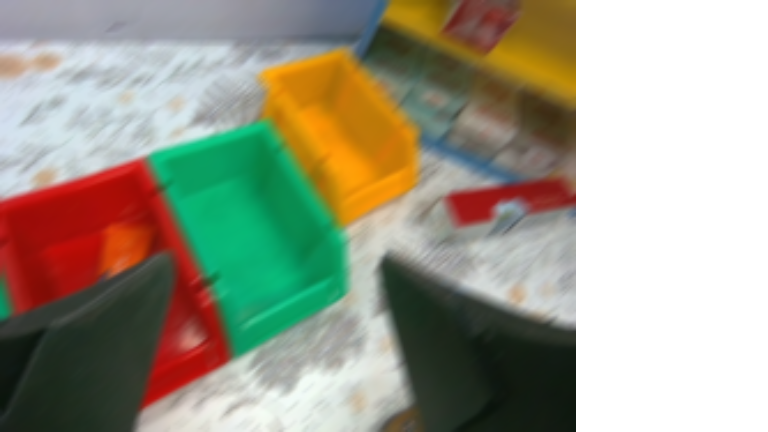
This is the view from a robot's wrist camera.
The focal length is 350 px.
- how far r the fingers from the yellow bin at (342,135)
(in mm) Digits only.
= 341
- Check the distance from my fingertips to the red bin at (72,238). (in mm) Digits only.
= 264
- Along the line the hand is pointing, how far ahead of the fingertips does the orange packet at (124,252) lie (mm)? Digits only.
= 100
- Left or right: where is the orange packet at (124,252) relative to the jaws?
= left
